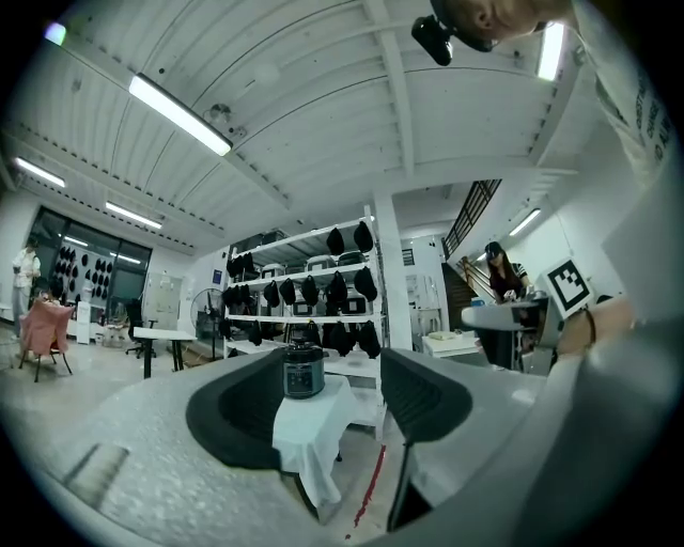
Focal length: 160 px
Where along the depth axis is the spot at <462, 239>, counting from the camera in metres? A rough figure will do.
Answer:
4.4 meters, roughly.
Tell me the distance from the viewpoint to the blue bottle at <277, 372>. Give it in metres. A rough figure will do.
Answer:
I don't see the blue bottle anywhere in the frame.
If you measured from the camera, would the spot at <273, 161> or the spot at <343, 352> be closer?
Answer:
The nearer one is the spot at <343, 352>.
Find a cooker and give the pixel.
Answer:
<304, 370>
